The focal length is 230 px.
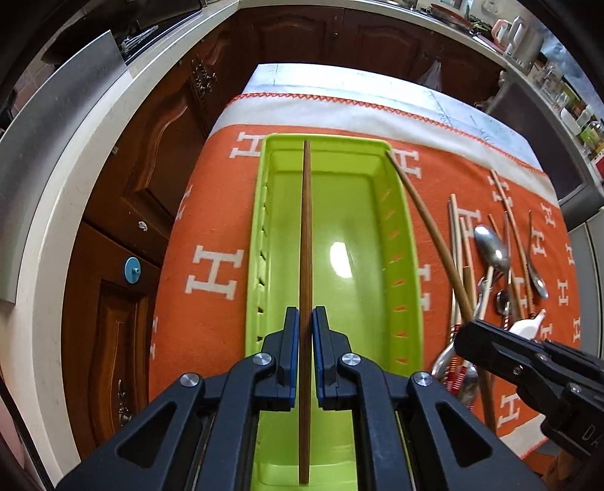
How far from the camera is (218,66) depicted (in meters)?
0.444

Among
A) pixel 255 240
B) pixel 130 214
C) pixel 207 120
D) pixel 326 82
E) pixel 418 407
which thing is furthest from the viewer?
pixel 207 120

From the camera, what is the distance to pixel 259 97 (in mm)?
274

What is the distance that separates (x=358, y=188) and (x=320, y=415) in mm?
215

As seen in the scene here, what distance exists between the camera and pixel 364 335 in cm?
18.1

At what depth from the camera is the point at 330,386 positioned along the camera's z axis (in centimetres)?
7.0

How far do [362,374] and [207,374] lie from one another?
15.0 cm

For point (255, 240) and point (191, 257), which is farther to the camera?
point (191, 257)

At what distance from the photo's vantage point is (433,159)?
0.247 meters

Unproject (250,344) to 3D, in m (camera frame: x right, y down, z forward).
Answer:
(-0.031, 0.055, 0.135)

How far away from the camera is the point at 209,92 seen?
0.429 meters

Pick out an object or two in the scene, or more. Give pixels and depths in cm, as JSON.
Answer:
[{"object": "green tray", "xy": [410, 264], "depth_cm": 15.8}, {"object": "orange cloth", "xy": [211, 272], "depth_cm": 19.4}]

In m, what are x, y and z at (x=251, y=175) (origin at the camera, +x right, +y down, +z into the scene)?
(-0.051, -0.083, 0.227)

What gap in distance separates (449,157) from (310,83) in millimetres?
242

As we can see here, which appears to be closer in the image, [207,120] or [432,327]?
[432,327]

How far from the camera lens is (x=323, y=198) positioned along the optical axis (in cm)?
22.0

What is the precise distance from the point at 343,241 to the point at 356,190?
5.9 centimetres

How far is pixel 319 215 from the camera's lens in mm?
214
